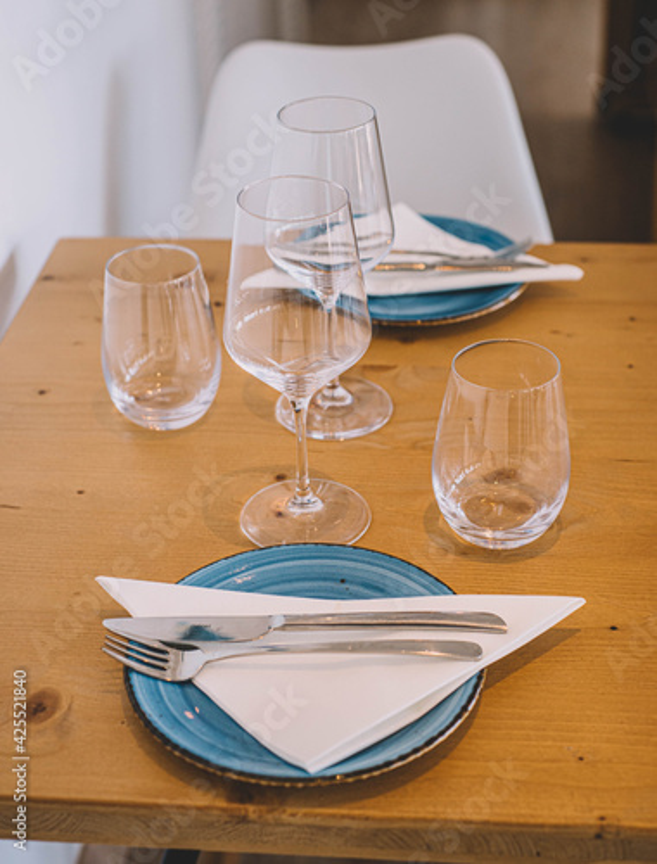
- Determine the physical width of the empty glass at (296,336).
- around 8.7 centimeters
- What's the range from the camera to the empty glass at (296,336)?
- around 96.1 centimeters
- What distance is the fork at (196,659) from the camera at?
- around 90.3 centimeters
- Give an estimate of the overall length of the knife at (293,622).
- around 22.2 centimeters
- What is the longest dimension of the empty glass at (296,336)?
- around 21.8 centimeters
